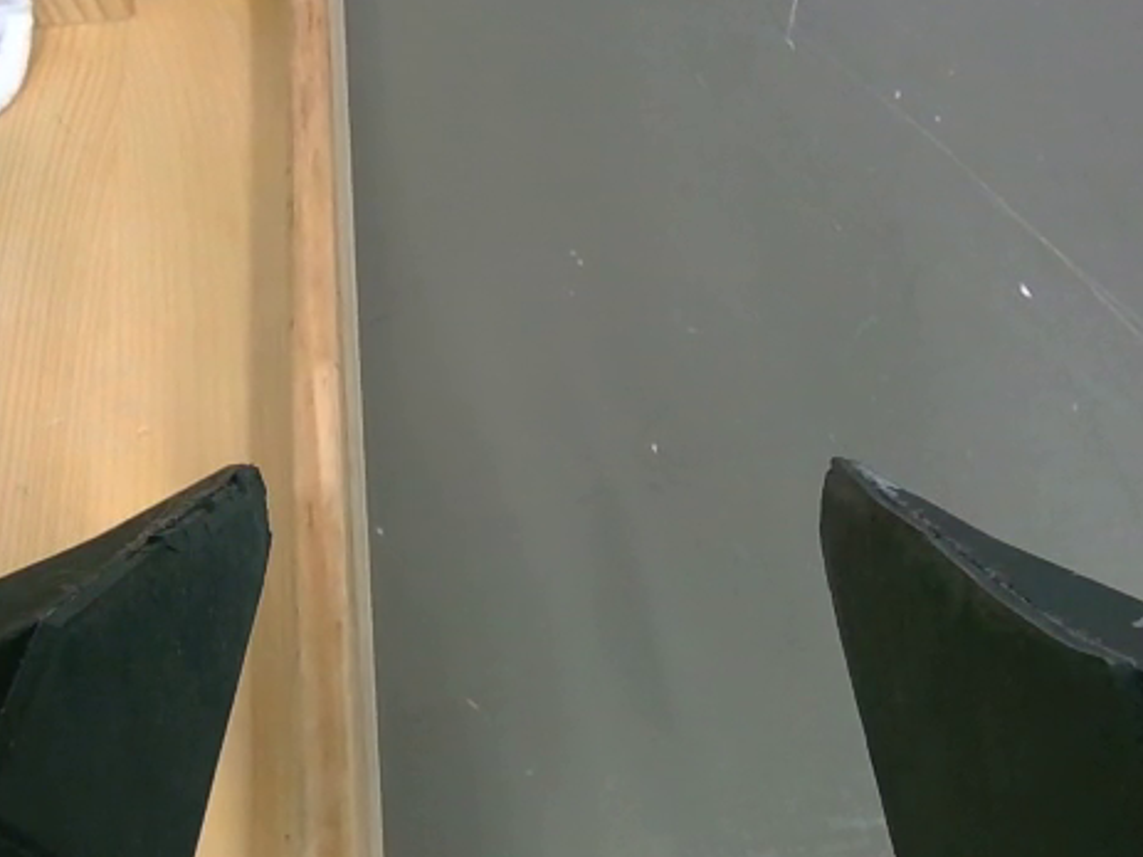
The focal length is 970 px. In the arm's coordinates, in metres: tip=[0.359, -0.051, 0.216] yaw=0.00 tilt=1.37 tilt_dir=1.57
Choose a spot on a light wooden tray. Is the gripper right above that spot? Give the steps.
Light wooden tray: at (8, 337)
Where the gripper would land: (544, 700)
Error right in the picture ≈ -0.210 m
Error up in the picture ≈ 0.133 m
Picture right, in the arm's axes = (cos(yaw), sin(yaw)) = (cos(0.00), sin(0.00)) = (1.000, 0.000)
Picture up, in the arm's axes = (-sin(yaw), cos(yaw)) = (0.000, 1.000)
Move = error right × picture right + error up × picture up = -0.210 × (1.000, 0.000) + 0.133 × (0.000, 1.000) = (-0.210, 0.133) m
New position = tip + move = (0.359, -0.051) + (-0.210, 0.133) = (0.149, 0.082) m
Distance to move = √((-0.210)² + 0.133²) = 0.249 m
Lined up (within 0.02 m)? 0.249 ≥ 0.02, so no
